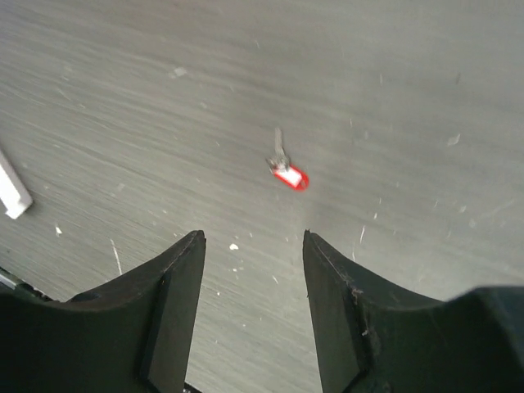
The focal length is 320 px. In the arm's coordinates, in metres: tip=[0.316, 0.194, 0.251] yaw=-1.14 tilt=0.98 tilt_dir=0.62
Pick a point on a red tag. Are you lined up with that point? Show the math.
Red tag: pixel (293, 176)
Going straight down, the gripper lands at: (310, 230)
Error right in the picture ~ -0.018 m
Error up in the picture ~ 0.063 m
Picture right, in the arm's axes = (cos(yaw), sin(yaw)) = (cos(-1.14), sin(-1.14)) = (0.418, -0.909)
Picture up, in the arm's axes = (-sin(yaw), cos(yaw)) = (0.909, 0.418)
Move = error right * picture right + error up * picture up = -0.018 * (0.418, -0.909) + 0.063 * (0.909, 0.418) = (0.050, 0.043) m
New position = tip + move = (0.316, 0.194) + (0.050, 0.043) = (0.366, 0.237) m
Distance to move = sqrt(0.050**2 + 0.043**2) = 0.066 m
Lined up (within 0.02 m)? 0.066 >= 0.02, so no
